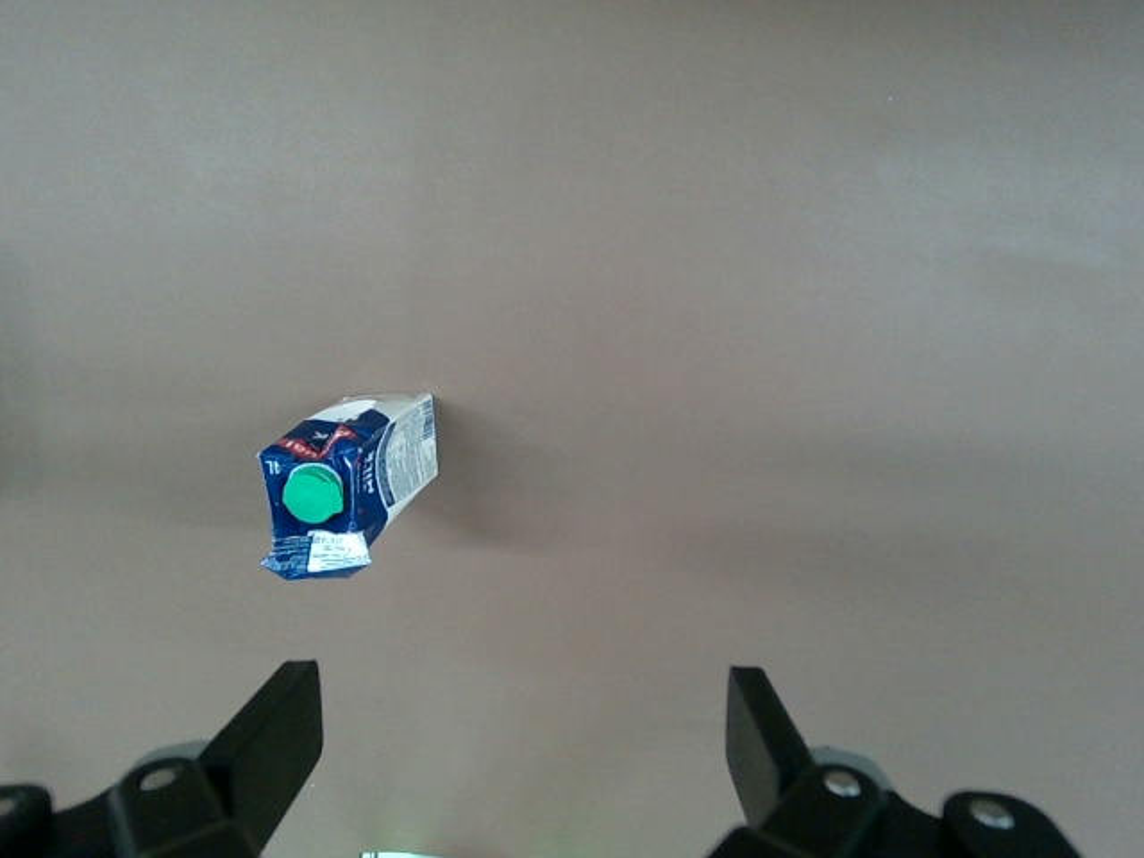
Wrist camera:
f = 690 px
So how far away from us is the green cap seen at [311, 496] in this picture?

The range from the camera to the green cap seen at [311, 496] is 15.3 inches.

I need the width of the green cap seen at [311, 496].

To grasp the green cap seen at [311, 496], the gripper must open about 1.4 inches.

